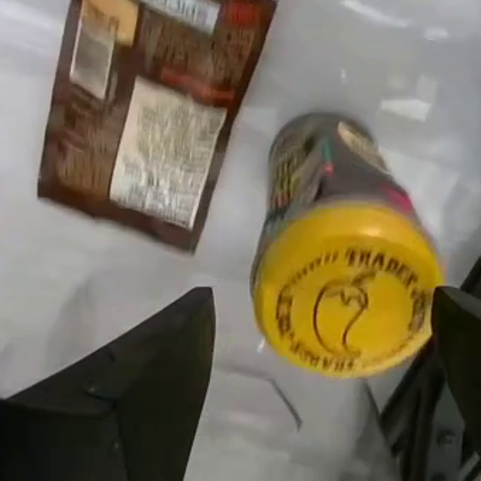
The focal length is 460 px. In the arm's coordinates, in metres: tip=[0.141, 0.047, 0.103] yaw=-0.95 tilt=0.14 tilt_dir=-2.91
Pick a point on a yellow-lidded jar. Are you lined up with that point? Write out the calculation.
Yellow-lidded jar: at (346, 300)
Going straight down, the gripper lands at: (330, 305)
Offset right in the image ≈ 0.003 m
Offset up in the image ≈ 0.001 m
Image right, in the arm's axes = (cos(yaw), sin(yaw)) = (cos(-0.95), sin(-0.95)) = (0.582, -0.813)
Image up, in the arm's axes = (-sin(yaw), cos(yaw)) = (0.813, 0.582)
Move = offset right × image right + offset up × image up = 0.003 × (0.582, -0.813) + 0.001 × (0.813, 0.582) = (0.003, -0.002) m
New position = tip + move = (0.141, 0.047) + (0.003, -0.002) = (0.144, 0.045) m
Distance to move = √(0.003² + (-0.002)²) = 0.004 m
Lined up (within 0.02 m)? 0.004 < 0.02, so yes
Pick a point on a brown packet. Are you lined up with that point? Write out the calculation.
Brown packet: at (156, 112)
Going straight down, the gripper lands at: (330, 305)
Offset right in the image ≈ -0.070 m
Offset up in the image ≈ 0.021 m
Image right, in the arm's axes = (cos(yaw), sin(yaw)) = (cos(-0.95), sin(-0.95)) = (0.582, -0.813)
Image up, in the arm's axes = (-sin(yaw), cos(yaw)) = (0.813, 0.582)
Move = offset right × image right + offset up × image up = -0.070 × (0.582, -0.813) + 0.021 × (0.813, 0.582) = (-0.024, 0.069) m
New position = tip + move = (0.141, 0.047) + (-0.024, 0.069) = (0.117, 0.116) m
Distance to move = √((-0.024)² + 0.069²) = 0.073 m
Lined up (within 0.02 m)? 0.073 ≥ 0.02, so no
